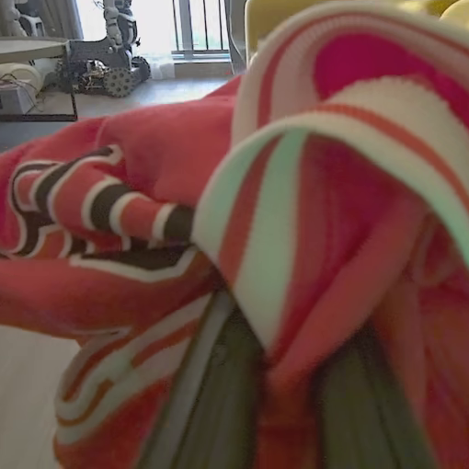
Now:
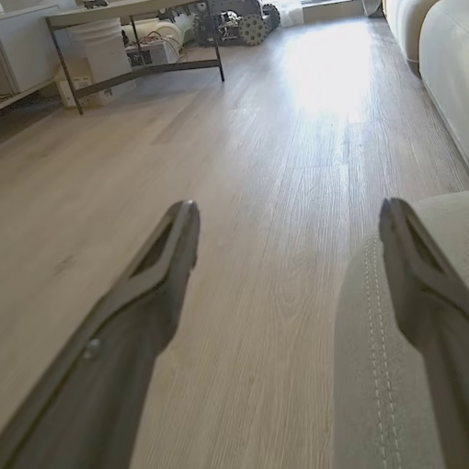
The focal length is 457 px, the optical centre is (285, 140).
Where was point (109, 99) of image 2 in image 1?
out of view
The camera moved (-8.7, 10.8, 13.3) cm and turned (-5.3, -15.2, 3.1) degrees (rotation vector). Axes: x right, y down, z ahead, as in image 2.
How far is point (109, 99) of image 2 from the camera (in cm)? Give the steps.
In image 1: out of view, so can't triangulate
Depth ≈ 235.1 cm
